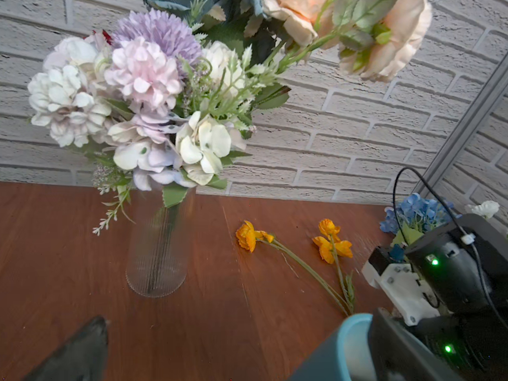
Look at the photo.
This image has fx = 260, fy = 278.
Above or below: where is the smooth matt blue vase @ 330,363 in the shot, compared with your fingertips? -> Below
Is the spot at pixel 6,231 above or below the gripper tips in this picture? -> Above
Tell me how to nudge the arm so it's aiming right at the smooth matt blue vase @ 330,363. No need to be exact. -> 5 centimeters right, 7 centimeters down
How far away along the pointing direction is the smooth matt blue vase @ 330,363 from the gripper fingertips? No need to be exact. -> About 2 centimeters
